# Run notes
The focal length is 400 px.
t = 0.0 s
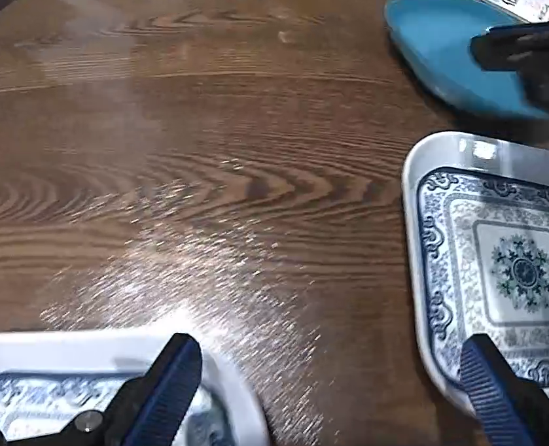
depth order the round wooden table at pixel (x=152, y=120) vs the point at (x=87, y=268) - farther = the round wooden table at pixel (x=152, y=120)
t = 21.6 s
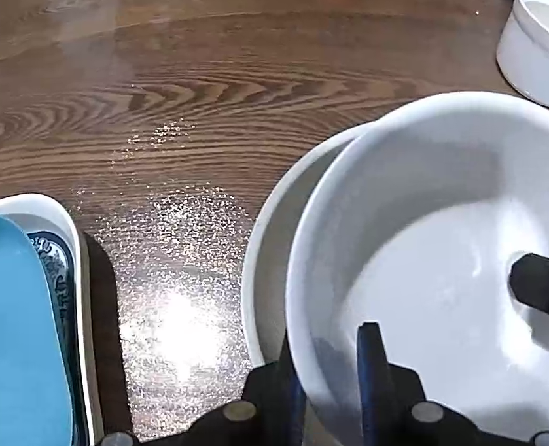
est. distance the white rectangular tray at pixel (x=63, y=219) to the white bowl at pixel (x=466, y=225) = 17.1 cm
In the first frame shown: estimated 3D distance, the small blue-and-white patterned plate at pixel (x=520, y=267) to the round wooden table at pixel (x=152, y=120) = 21.3 cm
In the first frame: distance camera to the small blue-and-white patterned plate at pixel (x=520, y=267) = 17.5 cm
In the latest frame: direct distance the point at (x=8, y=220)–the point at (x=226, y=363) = 11.7 cm
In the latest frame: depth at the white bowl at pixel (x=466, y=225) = 13.9 cm
